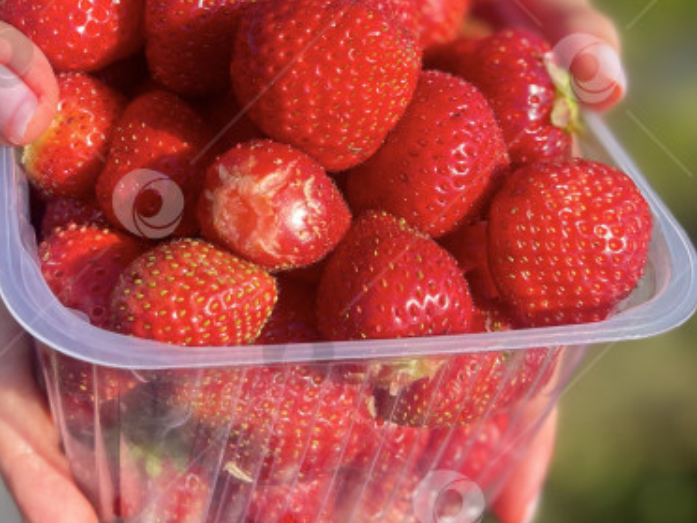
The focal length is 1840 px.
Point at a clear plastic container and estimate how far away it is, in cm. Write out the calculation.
Location: (296, 424)
Opposite edges: (55, 413), (679, 323)
Size in the image = √((679 − 55)² + (413 − 323)²) = 630 px
Real size ≈ 13.0 cm
Depth = focal length × real size / size in the image = 1840 × 13.0 / 630 = 38.0 cm
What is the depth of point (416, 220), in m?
0.392
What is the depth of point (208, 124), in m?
0.409
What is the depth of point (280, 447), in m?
0.369
